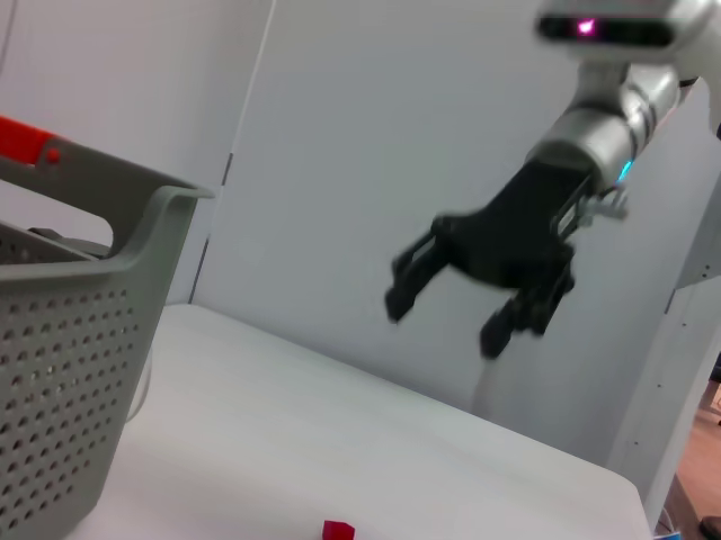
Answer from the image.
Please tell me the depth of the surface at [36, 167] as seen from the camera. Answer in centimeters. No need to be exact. The camera is 43cm from the surface at [36, 167].
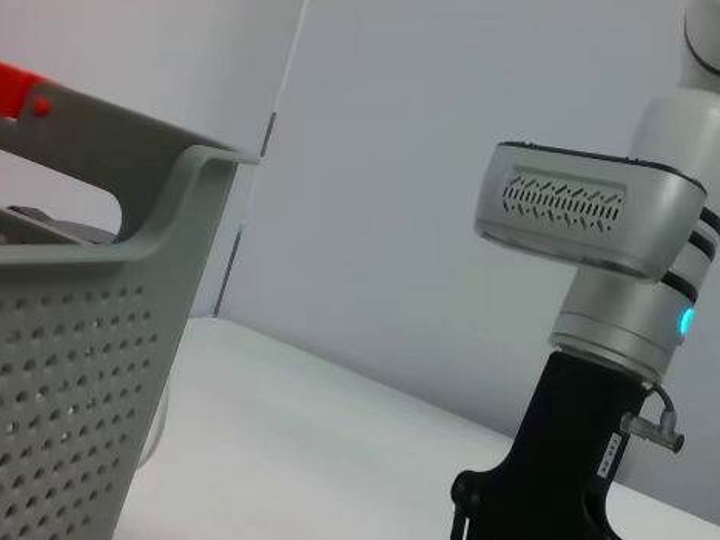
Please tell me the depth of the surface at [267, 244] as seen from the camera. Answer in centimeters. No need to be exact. The camera is 92cm from the surface at [267, 244].
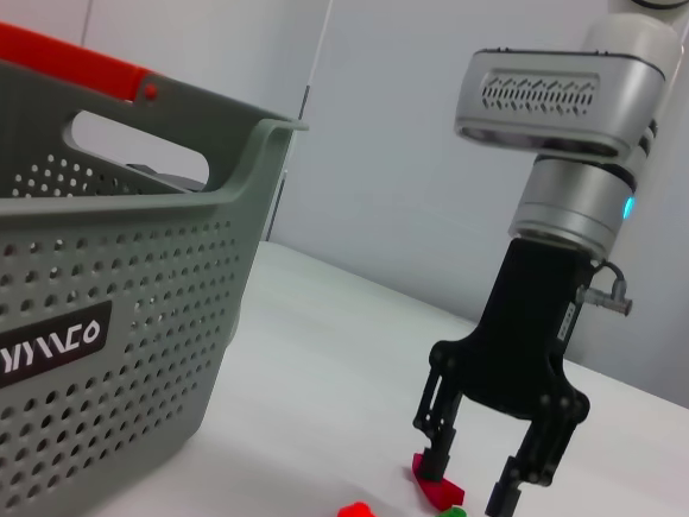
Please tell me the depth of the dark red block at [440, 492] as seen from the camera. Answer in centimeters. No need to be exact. The camera is 44cm from the dark red block at [440, 492].
